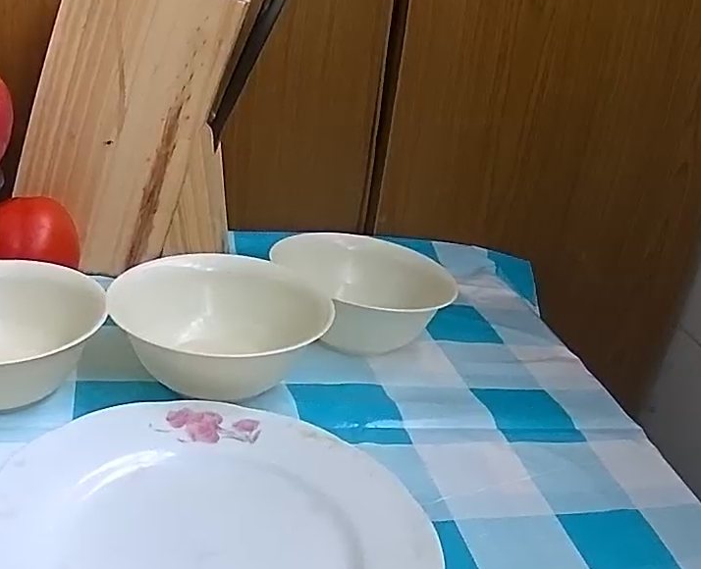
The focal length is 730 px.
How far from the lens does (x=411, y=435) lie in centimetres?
36.8

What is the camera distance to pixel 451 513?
12.45 inches

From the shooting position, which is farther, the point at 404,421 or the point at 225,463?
the point at 404,421

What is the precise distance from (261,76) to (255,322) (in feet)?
0.73

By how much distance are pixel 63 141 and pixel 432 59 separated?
286mm

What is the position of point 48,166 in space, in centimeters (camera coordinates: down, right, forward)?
(-8.2, -19.1, 44.4)

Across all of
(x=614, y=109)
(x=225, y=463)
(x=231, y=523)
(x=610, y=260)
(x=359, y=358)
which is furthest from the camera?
(x=610, y=260)

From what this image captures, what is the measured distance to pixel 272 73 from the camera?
0.54 meters

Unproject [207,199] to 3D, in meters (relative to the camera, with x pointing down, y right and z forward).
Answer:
(-0.056, -0.090, 0.464)

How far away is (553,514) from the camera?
1.081 ft

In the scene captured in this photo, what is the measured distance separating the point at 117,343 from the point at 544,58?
41.3cm

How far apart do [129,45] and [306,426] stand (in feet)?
0.85

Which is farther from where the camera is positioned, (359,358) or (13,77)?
(13,77)

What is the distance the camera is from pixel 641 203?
66.7cm

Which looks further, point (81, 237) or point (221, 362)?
point (81, 237)

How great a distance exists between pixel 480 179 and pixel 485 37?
0.12 meters

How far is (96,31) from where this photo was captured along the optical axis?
41.4 cm

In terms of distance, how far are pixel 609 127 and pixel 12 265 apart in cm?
50.4

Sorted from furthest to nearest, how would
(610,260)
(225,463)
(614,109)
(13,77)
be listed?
(610,260)
(614,109)
(13,77)
(225,463)

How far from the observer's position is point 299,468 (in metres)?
0.30

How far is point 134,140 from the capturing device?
445 millimetres

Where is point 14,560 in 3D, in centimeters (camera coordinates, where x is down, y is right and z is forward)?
(9.3, -11.4, 21.8)

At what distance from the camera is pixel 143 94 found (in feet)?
1.42
